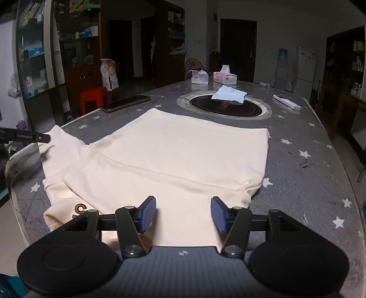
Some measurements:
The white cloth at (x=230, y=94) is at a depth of 607 mm.
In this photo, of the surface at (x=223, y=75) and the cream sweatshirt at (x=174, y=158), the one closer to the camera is the cream sweatshirt at (x=174, y=158).
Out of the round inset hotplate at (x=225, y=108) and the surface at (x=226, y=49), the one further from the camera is the surface at (x=226, y=49).
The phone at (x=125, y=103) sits 489 mm from the camera.
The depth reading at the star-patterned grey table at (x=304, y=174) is 227 mm.
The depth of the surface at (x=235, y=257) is 52 mm.
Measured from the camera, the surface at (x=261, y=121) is 400 mm away.
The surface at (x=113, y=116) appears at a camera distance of 427 mm.
